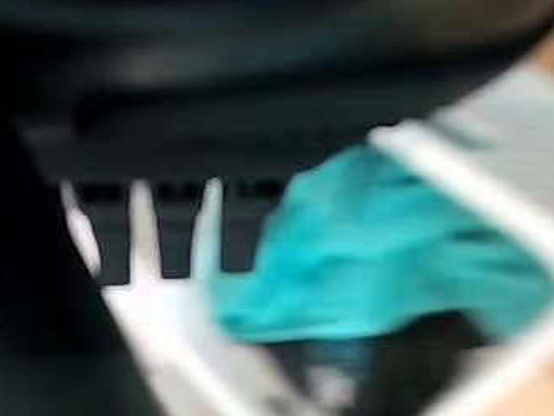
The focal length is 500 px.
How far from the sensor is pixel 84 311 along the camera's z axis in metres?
0.064

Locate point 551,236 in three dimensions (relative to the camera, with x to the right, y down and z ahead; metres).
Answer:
(0.116, 0.015, 0.249)

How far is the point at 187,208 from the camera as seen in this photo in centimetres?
12.5

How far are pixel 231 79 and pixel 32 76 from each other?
22mm

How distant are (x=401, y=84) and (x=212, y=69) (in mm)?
23

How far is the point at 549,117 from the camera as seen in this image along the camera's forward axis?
305mm

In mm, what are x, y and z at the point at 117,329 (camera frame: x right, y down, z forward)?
(-24, 18, 73)

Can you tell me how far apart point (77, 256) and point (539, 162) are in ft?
0.859

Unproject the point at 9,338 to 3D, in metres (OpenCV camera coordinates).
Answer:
(-0.032, 0.015, 0.055)

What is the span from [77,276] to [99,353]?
0.011m

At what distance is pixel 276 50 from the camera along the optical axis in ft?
0.191

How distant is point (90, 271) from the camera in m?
0.069

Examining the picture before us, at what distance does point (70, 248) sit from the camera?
0.066m

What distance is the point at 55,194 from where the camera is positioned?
0.222ft

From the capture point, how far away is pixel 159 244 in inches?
5.49

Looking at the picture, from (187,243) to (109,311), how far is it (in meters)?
0.070

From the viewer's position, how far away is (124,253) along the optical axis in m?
0.138
